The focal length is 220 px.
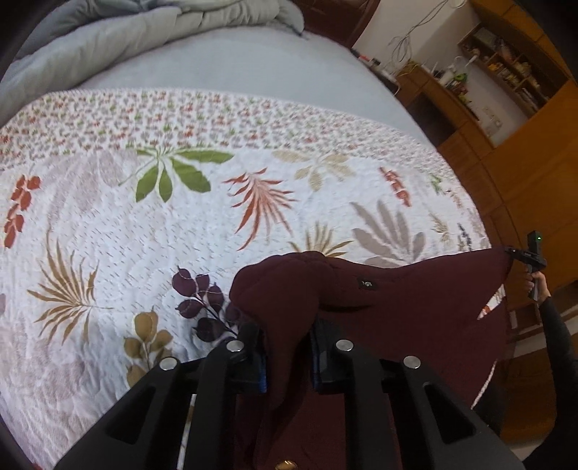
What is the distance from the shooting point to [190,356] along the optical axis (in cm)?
14.6

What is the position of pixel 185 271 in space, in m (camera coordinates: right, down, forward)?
(-0.088, 0.022, 0.177)

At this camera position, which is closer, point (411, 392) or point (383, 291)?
point (411, 392)

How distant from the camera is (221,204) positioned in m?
0.224

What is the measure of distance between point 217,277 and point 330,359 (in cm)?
14.1

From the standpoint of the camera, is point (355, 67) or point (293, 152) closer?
point (293, 152)

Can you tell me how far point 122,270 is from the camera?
0.483 ft

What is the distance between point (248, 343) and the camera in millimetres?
77

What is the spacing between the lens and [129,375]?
0.371 feet

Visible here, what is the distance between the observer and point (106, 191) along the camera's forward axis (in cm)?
16.4

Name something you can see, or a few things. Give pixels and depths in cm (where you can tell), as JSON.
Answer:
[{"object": "bunched grey duvet", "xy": [126, 32]}, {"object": "grey-blue sheet", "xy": [235, 68], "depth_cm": 37.0}, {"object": "small black label", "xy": [367, 284], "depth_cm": 17.3}]

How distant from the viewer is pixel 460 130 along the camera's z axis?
3.759 ft

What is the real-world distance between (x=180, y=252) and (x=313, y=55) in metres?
0.862

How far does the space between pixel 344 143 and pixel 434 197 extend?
0.253 m

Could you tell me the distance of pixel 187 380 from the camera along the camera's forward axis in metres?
0.061

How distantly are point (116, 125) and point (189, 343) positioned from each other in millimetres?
286

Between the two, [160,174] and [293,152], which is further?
[293,152]

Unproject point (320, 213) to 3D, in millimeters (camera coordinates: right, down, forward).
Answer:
(41, -41, 272)
